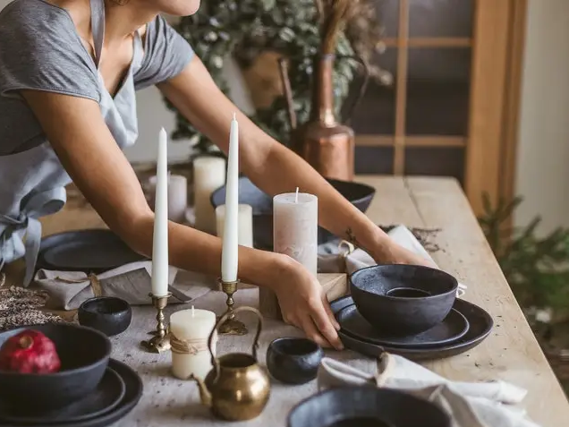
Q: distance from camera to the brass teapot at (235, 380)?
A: Around 1.82 meters.
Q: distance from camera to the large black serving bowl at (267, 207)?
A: Around 2.89 meters.
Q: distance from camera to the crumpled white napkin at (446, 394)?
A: Around 1.83 meters.
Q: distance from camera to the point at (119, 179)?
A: Around 2.14 meters.
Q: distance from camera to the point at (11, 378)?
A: Around 1.76 meters.
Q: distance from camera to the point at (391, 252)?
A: Around 2.33 meters.
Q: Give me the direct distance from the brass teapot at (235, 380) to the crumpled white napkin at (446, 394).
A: About 0.28 meters.
